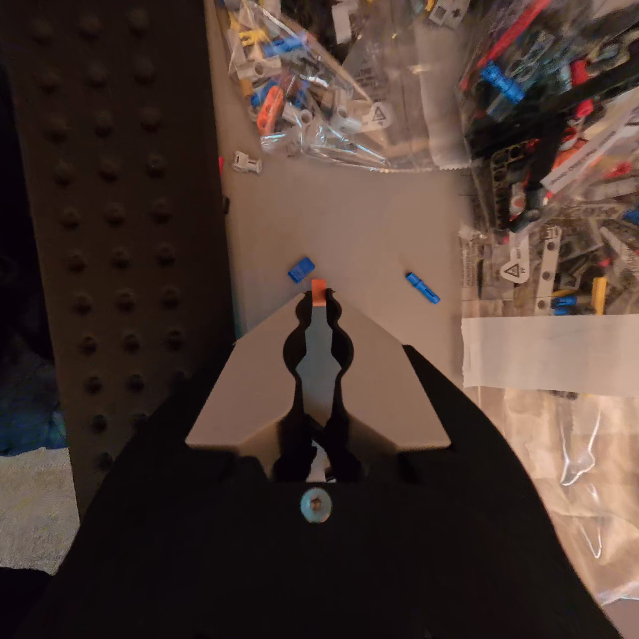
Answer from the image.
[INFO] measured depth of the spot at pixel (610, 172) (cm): 14.1
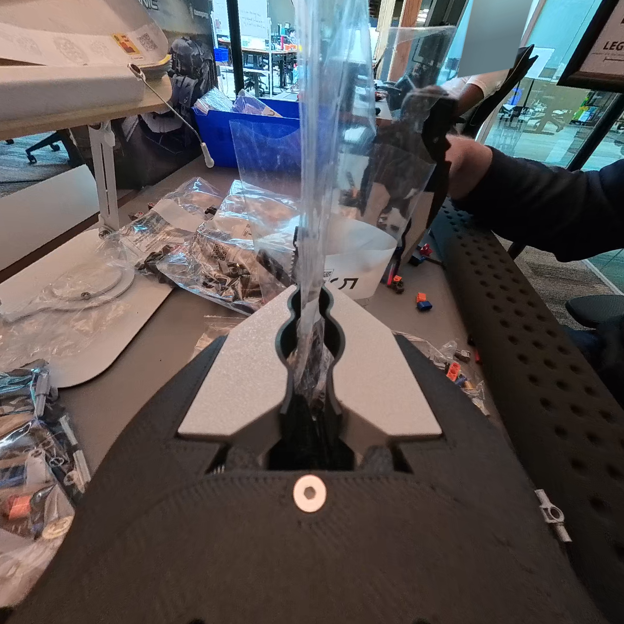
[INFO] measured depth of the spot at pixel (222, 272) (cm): 27.2
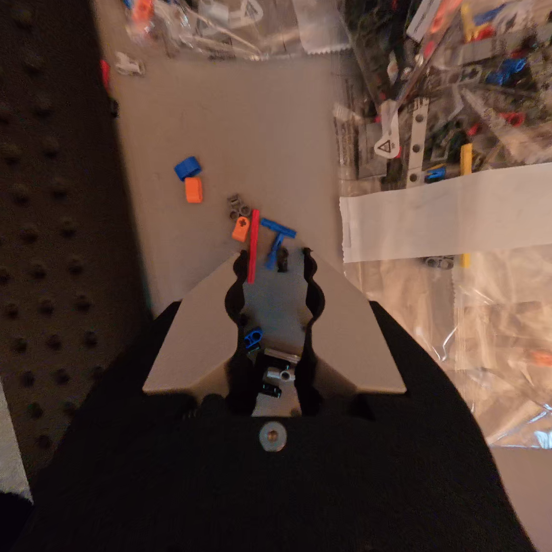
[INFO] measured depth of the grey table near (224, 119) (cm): 14.6
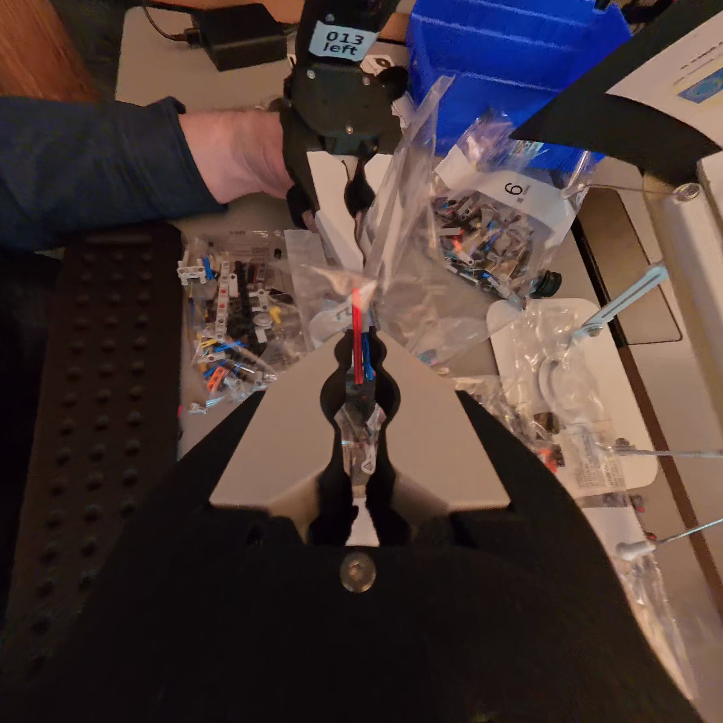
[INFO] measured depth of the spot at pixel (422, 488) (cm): 6.7
